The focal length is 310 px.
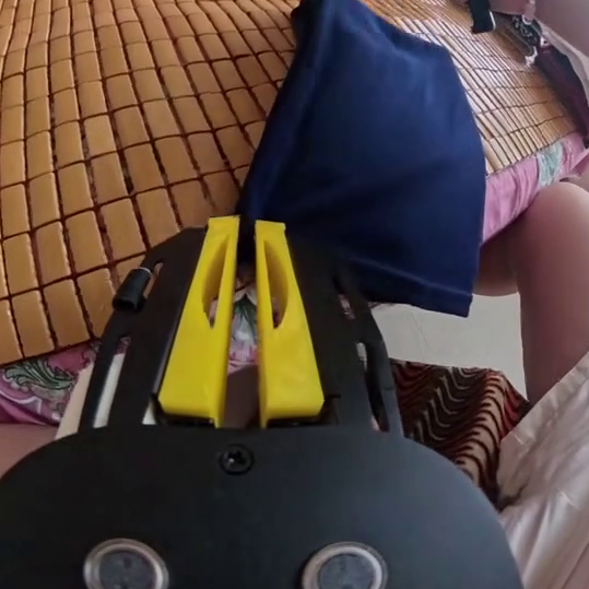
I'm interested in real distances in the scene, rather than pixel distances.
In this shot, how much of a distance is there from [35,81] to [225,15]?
260 millimetres

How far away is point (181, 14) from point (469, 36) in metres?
0.659

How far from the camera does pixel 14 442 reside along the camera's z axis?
0.179 meters

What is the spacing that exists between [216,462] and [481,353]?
1.389m

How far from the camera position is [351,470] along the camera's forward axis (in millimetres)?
55

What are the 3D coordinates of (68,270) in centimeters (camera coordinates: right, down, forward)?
(-16.8, -1.0, 19.1)

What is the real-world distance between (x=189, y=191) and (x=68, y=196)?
0.105 m

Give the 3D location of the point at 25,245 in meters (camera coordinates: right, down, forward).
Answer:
(-0.210, -0.026, 0.181)

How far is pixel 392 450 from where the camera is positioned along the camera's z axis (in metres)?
0.059

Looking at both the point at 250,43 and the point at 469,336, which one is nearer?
the point at 250,43

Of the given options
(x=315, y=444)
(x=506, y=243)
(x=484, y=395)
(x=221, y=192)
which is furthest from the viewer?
(x=506, y=243)

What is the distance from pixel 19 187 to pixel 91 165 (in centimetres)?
7.1

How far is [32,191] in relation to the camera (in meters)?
0.187

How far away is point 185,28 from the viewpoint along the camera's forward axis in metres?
0.258

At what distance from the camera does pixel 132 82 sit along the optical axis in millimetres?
230

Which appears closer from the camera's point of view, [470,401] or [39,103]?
[39,103]

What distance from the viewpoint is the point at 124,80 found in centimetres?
22.5

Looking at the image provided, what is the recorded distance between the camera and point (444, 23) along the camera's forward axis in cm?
46.9

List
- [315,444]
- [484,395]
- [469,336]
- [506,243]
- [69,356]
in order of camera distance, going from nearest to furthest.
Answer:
[315,444], [69,356], [484,395], [506,243], [469,336]

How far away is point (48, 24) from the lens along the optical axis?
0.656 ft

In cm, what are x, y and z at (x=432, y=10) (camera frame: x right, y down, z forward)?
(35.9, -61.7, 47.5)

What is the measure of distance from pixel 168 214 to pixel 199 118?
0.353ft
